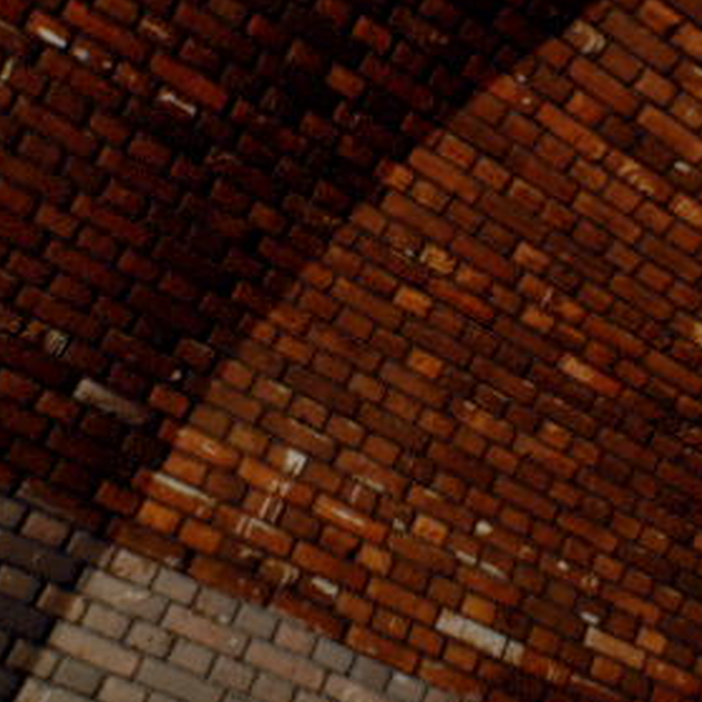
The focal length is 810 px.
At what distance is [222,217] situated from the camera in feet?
9.54

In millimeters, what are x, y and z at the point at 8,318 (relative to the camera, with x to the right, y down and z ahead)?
(-1147, -113, 2738)

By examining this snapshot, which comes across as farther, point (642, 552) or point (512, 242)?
point (642, 552)

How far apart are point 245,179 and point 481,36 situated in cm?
97

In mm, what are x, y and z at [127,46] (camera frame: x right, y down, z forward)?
(-761, -1042, 2752)

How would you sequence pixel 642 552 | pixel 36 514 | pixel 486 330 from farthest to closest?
pixel 642 552 → pixel 486 330 → pixel 36 514

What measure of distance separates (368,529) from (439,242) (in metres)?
1.11

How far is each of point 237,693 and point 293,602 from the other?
13.7 inches

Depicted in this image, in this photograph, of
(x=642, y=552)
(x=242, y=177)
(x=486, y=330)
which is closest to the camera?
(x=242, y=177)

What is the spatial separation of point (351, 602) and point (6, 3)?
2.39 metres

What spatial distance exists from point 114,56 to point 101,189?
1.49ft

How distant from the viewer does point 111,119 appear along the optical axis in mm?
2799

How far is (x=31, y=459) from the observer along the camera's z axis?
2.71m

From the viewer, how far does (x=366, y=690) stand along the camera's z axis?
2946mm

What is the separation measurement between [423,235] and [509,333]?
52cm

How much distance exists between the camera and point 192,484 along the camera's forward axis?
2855 mm

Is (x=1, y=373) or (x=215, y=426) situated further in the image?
(x=215, y=426)

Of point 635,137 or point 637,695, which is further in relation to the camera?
point 637,695

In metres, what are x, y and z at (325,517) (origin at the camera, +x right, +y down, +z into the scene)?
(-0.09, 0.61, 2.99)

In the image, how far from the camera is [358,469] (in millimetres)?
3038

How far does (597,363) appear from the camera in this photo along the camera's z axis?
10.6 ft

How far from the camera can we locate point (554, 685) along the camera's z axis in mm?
3181

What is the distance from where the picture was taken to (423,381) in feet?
10.2
